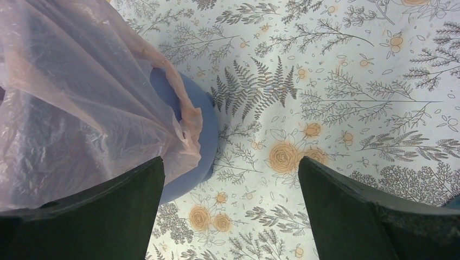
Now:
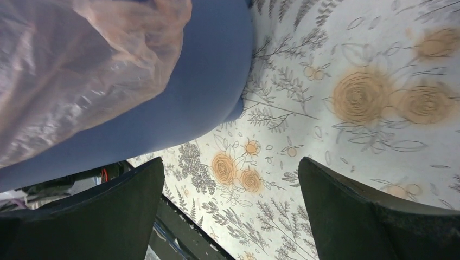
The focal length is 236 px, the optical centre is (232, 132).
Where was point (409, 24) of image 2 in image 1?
[299, 120]
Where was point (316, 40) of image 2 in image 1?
[255, 127]
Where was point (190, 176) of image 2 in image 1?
[169, 231]
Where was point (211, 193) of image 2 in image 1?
[189, 241]
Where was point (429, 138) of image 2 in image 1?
hidden
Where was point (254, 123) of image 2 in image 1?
[221, 180]
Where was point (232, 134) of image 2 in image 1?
[205, 190]
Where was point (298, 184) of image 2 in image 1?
[256, 218]
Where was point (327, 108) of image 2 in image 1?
[267, 165]
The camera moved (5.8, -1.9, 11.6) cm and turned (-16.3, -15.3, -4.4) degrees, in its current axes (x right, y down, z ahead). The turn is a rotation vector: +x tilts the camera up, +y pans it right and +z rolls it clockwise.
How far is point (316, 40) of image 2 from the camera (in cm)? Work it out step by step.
In image 1: (255, 127)
Lens distortion: small
Corrected for the turn = (255, 127) rotated by (16.3, 15.3, 4.4) degrees = (328, 59)
Shift in y = 59 − 40 = 19 px
Pixels from centre = 59 − 132 = -73 px
Depth = (focal length × move down − pixels from centre × move ahead) ÷ shift = (236 × (-1.9) − (-73) × 11.6) ÷ 19 = (-448.4 − (-846.8)) ÷ 19 = 398.4 ÷ 19 = 21.0 cm
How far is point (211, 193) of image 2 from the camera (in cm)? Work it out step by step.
In image 1: (189, 241)
Lens distortion: small
Corrected for the turn = (189, 241) rotated by (16.3, 15.3, 4.4) degrees = (249, 165)
Shift in x = 249 − 211 = 38 px
Pixels from centre = 249 − 232 = 17 px
Depth = (focal length × move right − pixels from centre × move ahead) ÷ shift = (236 × 5.8 − 17 × 11.6) ÷ 38 = (1368.8 − 197.2) ÷ 38 = 1171.6 ÷ 38 = 30.8 cm
